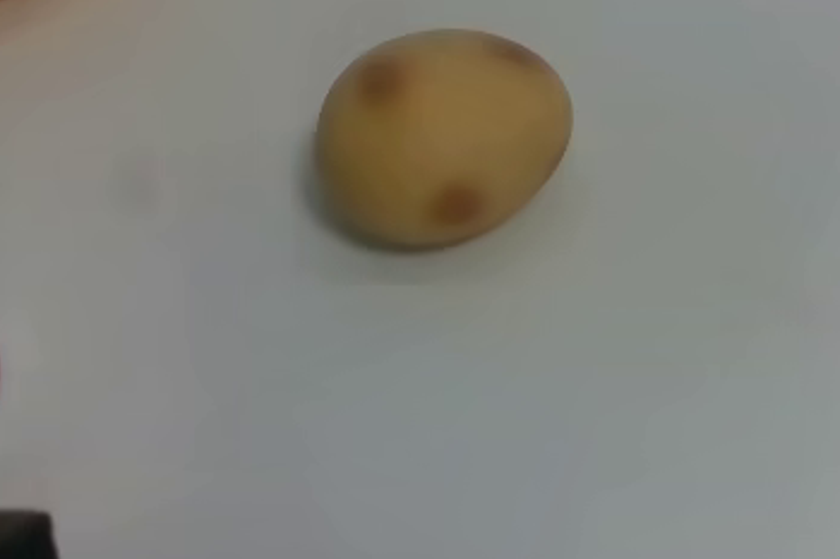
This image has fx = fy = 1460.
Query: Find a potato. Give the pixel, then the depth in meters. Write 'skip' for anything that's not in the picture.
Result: (442, 140), 0.409 meters
